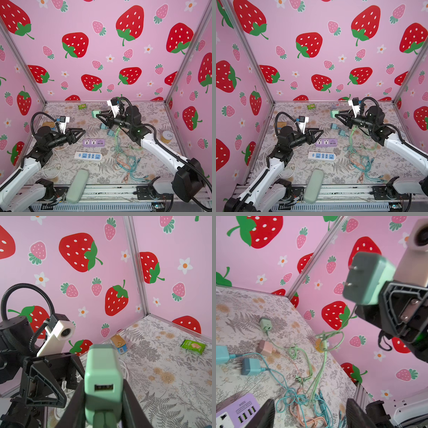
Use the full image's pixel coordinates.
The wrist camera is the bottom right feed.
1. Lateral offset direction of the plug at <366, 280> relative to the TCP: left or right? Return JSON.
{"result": "right"}
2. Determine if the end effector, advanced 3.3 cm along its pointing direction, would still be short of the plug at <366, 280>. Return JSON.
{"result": true}
